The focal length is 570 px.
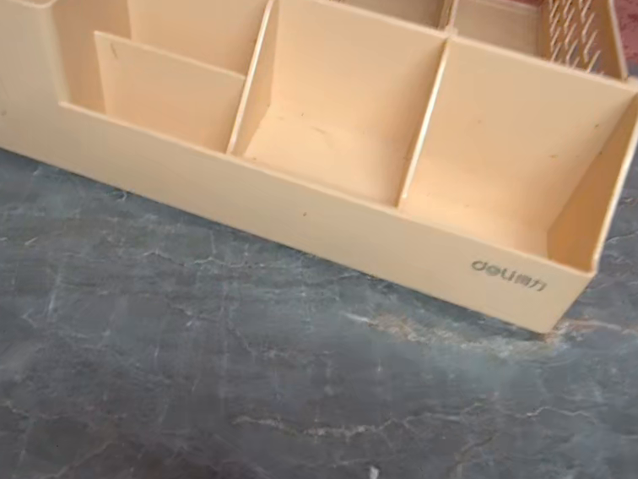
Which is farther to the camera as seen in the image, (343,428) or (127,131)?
(127,131)

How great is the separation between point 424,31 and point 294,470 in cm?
17.7

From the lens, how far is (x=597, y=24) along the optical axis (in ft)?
1.03

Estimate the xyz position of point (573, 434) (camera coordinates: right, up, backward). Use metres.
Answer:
(0.105, -0.075, -0.249)

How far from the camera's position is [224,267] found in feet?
0.89

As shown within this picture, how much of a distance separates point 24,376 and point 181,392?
6.2 cm

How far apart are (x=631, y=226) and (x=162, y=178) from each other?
0.26 m

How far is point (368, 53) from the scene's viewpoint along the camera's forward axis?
0.26m

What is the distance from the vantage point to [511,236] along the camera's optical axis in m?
0.30

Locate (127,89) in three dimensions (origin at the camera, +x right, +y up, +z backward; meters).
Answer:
(-0.097, 0.071, -0.277)

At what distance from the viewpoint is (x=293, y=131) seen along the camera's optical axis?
0.29m

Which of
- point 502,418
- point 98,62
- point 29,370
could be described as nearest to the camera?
point 29,370

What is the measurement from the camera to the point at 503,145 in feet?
0.91

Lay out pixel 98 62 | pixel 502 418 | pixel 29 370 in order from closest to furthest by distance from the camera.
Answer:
1. pixel 29 370
2. pixel 502 418
3. pixel 98 62

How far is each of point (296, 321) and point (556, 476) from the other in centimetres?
11.9

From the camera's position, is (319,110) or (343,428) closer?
(343,428)

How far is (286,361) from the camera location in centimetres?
24.8

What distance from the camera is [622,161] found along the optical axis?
239 millimetres

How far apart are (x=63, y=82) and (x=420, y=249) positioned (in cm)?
17.6

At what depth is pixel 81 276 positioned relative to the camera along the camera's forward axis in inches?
10.09

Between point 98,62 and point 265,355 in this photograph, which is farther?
point 98,62

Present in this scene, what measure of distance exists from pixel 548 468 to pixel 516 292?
2.61 inches

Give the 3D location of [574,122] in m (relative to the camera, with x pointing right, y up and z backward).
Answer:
(0.113, 0.050, -0.258)
